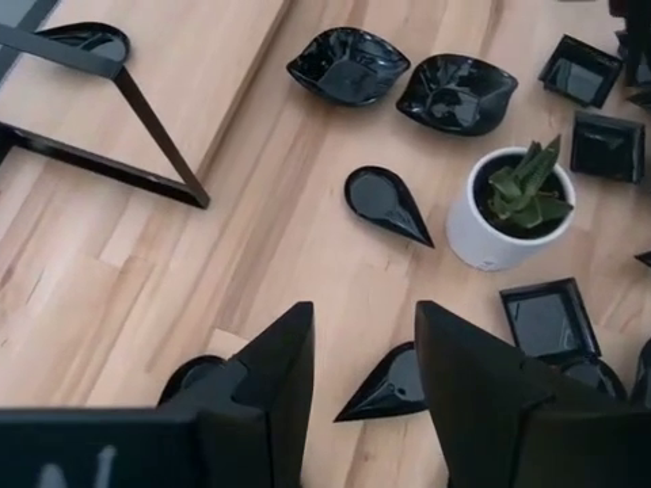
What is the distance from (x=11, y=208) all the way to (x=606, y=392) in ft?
1.689

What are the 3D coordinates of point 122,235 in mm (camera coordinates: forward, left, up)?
(380, 176, 8)

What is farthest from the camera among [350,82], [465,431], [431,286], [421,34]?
[421,34]

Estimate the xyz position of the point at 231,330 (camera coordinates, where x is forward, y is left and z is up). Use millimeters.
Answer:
(353, 76, -69)

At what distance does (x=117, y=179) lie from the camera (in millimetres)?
395

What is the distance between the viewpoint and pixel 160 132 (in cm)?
27.1

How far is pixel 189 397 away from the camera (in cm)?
6.1

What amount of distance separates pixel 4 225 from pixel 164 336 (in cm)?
18.2

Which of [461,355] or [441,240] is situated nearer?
[461,355]

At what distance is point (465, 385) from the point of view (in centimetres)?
7.6

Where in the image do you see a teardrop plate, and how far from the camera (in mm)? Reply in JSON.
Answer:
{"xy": [385, 387], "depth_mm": 322}

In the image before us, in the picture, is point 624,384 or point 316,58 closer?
point 624,384

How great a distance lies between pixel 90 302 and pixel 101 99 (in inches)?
6.74

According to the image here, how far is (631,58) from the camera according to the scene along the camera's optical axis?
404 mm

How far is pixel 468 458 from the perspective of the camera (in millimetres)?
76

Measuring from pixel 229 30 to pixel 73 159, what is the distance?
182 mm

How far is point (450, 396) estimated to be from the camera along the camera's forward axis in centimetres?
8.3

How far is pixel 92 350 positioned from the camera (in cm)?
35.0
